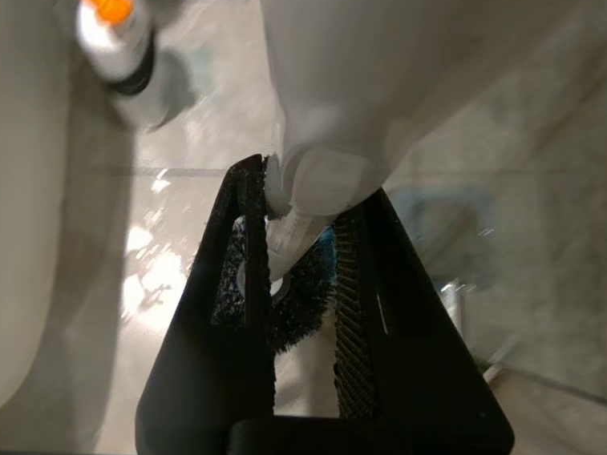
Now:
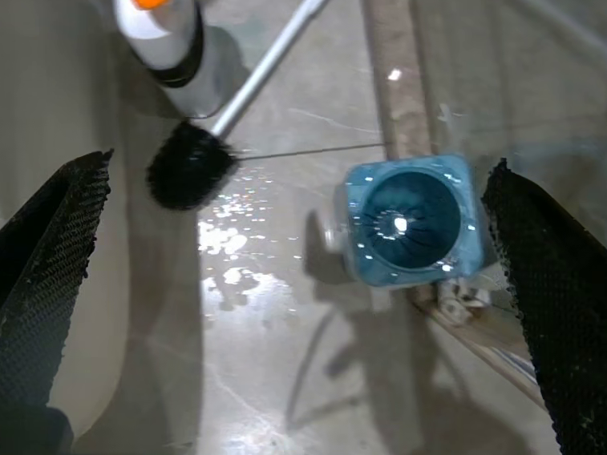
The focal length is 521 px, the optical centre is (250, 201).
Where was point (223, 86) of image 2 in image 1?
[169, 102]
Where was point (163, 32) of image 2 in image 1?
[119, 46]
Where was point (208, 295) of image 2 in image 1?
[128, 295]
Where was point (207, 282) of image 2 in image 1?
[128, 282]
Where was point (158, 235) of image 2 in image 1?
[89, 231]
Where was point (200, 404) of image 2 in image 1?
[106, 397]
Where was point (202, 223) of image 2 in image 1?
[132, 224]
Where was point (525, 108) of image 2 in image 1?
[429, 159]
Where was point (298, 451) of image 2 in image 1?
hidden
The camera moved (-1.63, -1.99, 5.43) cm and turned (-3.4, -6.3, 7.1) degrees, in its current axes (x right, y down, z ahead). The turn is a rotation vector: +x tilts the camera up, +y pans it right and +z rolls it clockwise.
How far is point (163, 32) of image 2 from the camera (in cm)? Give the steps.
Same point in image 1: (119, 46)
Lens distortion: small
With the camera's turn undone = (119, 46) rotated by (3.4, 6.3, -7.1) degrees = (157, 30)
Disparity in x = 157 − 163 = -6 px, too small to triangulate
Depth ≈ 39.8 cm
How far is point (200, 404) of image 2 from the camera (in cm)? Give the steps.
Same point in image 1: (106, 397)
Lens distortion: small
With the camera's turn undone = (106, 397) rotated by (3.4, 6.3, -7.1) degrees = (190, 371)
Disparity in y = 371 − 404 = -33 px
Pixels from centre = 371 − 201 = 170 px
Depth = (focal length × move down − pixels from centre × move ahead) ÷ disparity = (521 × (-1.99) − 170 × 5.43) ÷ (-33) = (-1036.79 − 923.1) ÷ (-33) = -1959.89 ÷ (-33) = 59.4 cm
